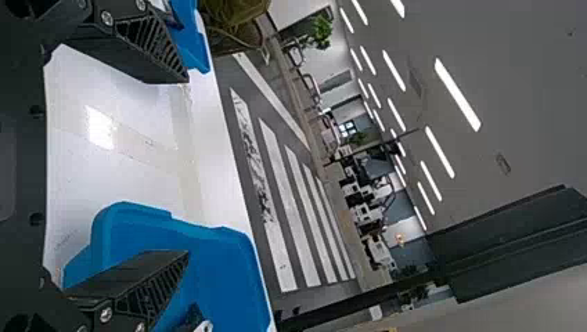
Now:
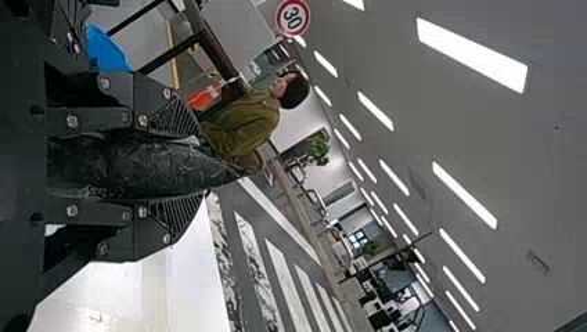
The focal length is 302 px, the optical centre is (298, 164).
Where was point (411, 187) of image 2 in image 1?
[409, 83]
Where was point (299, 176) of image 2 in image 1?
[297, 59]
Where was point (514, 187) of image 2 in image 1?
[507, 93]
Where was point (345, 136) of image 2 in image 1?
[351, 18]
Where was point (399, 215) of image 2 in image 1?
[391, 110]
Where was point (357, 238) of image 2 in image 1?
[347, 128]
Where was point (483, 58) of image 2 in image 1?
out of view
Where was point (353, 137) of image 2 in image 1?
[359, 20]
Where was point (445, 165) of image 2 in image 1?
[447, 64]
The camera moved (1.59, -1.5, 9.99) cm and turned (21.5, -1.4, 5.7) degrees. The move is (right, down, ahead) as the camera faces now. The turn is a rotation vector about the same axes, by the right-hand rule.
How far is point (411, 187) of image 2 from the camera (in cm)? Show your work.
Same point in image 1: (409, 83)
Lens distortion: small
Without the rotation = (409, 83) rotated by (-21.5, 1.4, -5.7) degrees = (411, 187)
Disparity in x = 411 - 411 = 0 px, too small to triangulate
Estimated depth ~ 648.9 cm
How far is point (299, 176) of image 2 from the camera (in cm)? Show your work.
Same point in image 1: (297, 59)
Lens distortion: small
Without the rotation = (297, 59) rotated by (-21.5, 1.4, -5.7) degrees = (300, 176)
Disparity in x = 300 - 299 = 1 px, too small to triangulate
Estimated depth ~ 786.2 cm
